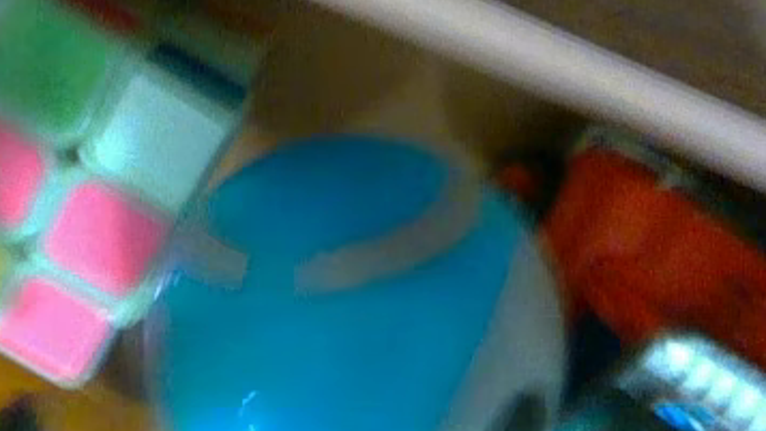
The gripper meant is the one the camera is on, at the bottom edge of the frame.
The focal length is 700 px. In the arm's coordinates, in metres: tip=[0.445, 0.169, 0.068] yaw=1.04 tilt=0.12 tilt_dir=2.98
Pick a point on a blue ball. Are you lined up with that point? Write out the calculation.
Blue ball: pixel (357, 327)
Where the gripper would land: (303, 428)
Error right in the image ≈ 0.007 m
Error up in the image ≈ 0.017 m
Image right, in the arm's axes = (cos(yaw), sin(yaw)) = (cos(1.04), sin(1.04)) = (0.506, 0.862)
Image up, in the arm's axes = (-sin(yaw), cos(yaw)) = (-0.862, 0.506)
Move = error right * image right + error up * image up = 0.007 * (0.506, 0.862) + 0.017 * (-0.862, 0.506) = (-0.011, 0.015) m
New position = tip + move = (0.445, 0.169) + (-0.011, 0.015) = (0.434, 0.184) m
Length of the move = sqrt((-0.011)^2 + 0.015^2) = 0.019 m
Lined up (within 0.02 m)? 0.019 < 0.02, so yes
